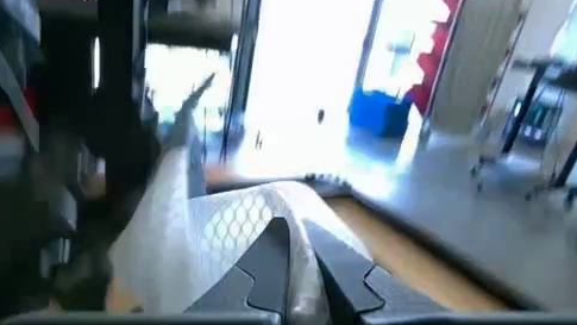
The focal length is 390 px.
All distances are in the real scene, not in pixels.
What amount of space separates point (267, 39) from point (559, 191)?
289.9cm

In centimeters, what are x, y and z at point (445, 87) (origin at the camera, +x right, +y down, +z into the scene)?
(156.2, -74.8, 400.0)

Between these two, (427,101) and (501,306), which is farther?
(427,101)

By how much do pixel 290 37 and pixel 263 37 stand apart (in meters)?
0.285

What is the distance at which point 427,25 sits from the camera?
4.189 metres

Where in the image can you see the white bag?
(270, 211)

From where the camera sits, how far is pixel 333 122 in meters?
4.403

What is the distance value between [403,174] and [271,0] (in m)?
2.012

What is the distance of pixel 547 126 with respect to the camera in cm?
374.3

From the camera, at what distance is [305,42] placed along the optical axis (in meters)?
3.968

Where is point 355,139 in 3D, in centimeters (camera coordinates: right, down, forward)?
(65.6, -22.4, 392.6)

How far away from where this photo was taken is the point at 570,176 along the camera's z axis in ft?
11.278

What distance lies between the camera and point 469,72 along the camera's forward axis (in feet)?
13.099

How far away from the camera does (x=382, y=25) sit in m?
4.112

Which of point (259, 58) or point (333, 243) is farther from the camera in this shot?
point (259, 58)

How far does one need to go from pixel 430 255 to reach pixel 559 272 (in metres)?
2.214

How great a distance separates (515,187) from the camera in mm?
3382

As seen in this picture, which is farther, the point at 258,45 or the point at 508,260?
the point at 258,45
